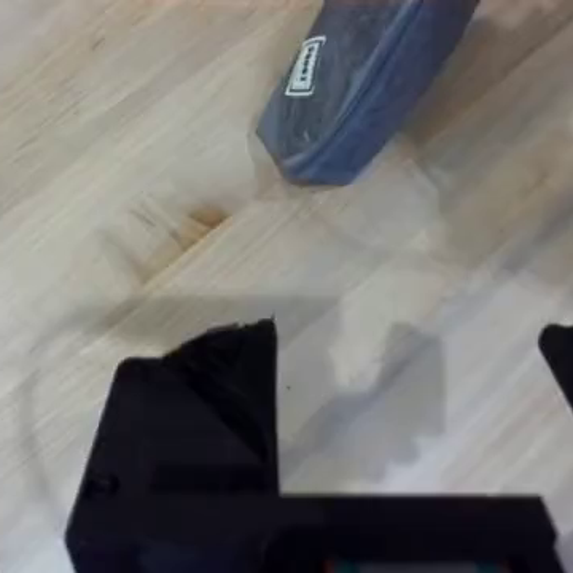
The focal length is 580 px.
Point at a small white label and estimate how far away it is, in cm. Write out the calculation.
Location: (303, 74)
Endpoints: (297, 96), (311, 39)
Span in the image = √((311 − 297)² + (96 − 39)²) = 59 px
Actual span ≈ 3.6 cm
Distance from the camera = focal length × actual span / span in the image = 580 × 3.6 / 59 = 35.4 cm
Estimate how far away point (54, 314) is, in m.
0.369
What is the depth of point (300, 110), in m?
0.356
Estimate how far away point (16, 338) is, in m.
0.365
